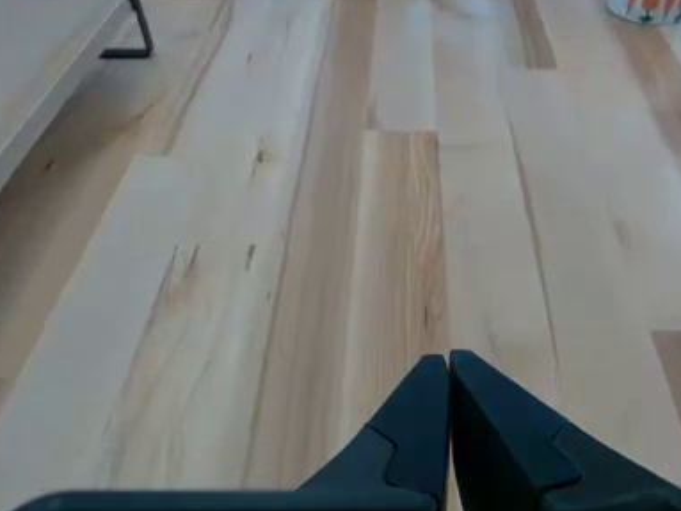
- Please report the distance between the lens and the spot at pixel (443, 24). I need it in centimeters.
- About 43.9 cm.
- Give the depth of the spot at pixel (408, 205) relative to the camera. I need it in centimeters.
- About 29.7 cm.
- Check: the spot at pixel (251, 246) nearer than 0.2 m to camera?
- No.
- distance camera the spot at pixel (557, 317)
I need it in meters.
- About 0.241 m.
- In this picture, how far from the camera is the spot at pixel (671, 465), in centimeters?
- About 19.1 cm.
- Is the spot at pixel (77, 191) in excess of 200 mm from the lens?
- Yes.
